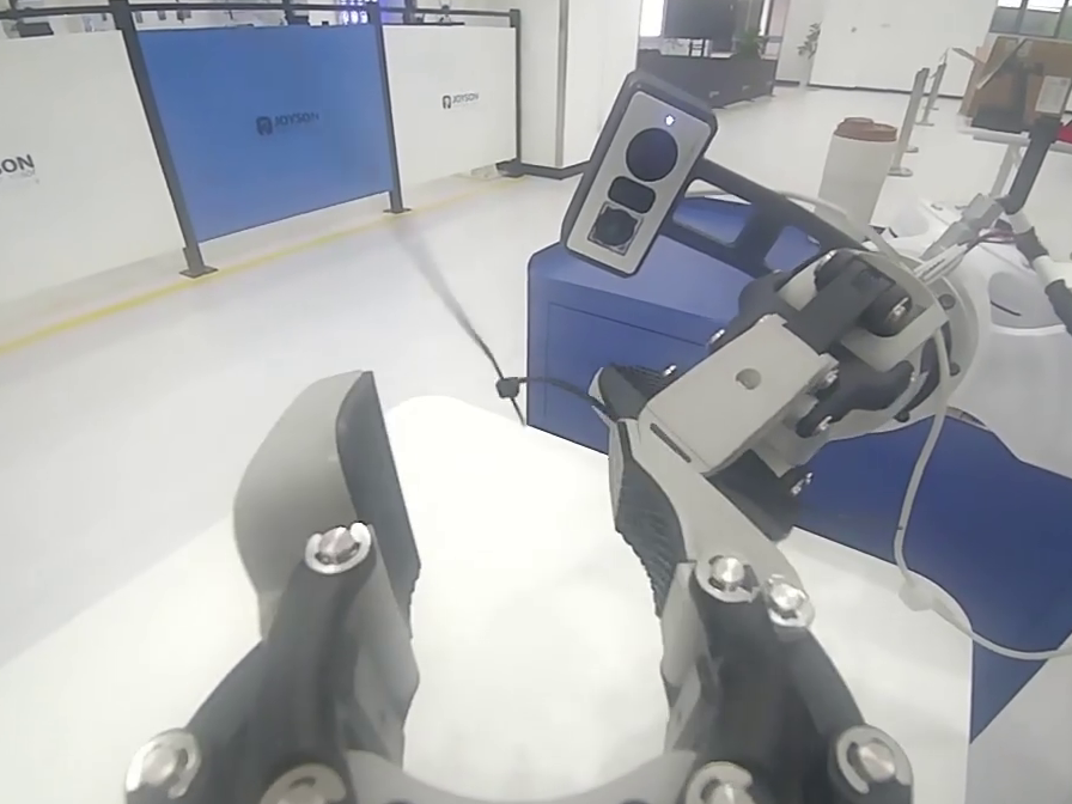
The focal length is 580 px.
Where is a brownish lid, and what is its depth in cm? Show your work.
Position in the image: (866, 131)
Opposite edges: (837, 126), (896, 132)
Span in the image = √((896 - 837)² + (132 - 126)²) = 59 px
Real span ≈ 7.1 cm
Distance = focal length · real span / span in the image = 580 · 7.1 / 59 = 69.8 cm
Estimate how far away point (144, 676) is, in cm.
39.5
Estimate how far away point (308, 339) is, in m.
2.302
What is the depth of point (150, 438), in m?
1.771
